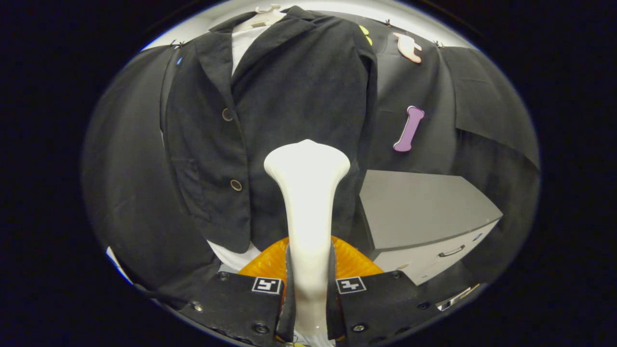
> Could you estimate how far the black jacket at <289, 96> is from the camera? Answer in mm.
193 millimeters
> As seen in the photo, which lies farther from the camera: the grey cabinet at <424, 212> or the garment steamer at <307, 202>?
the grey cabinet
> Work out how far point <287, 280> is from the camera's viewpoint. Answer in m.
0.070 meters
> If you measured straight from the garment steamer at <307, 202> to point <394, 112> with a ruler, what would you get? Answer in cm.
76.5 centimeters
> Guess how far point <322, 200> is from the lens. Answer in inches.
4.8 inches
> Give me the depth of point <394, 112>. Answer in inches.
25.0 inches
